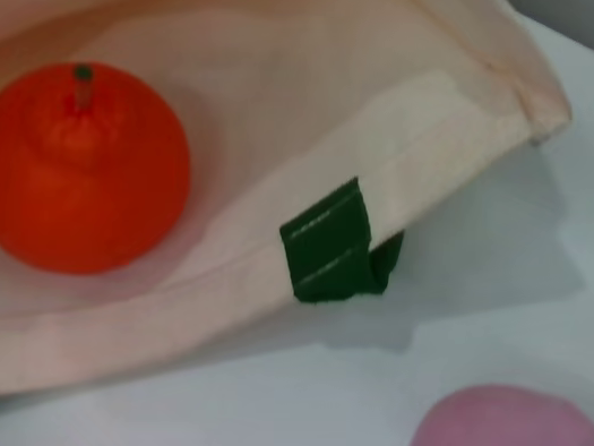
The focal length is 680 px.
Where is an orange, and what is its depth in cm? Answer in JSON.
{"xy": [88, 157], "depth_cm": 23.6}
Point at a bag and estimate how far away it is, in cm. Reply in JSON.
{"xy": [332, 50], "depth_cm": 30.7}
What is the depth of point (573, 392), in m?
0.257
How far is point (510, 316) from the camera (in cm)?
27.5
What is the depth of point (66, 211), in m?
0.238
